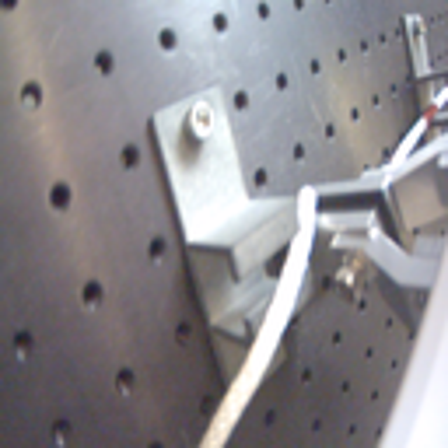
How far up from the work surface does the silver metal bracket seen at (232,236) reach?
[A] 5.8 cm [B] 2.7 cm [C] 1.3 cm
[B] 2.7 cm
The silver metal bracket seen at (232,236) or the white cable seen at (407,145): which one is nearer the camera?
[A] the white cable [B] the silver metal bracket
[B] the silver metal bracket
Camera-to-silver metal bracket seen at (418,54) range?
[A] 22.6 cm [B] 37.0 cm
[A] 22.6 cm
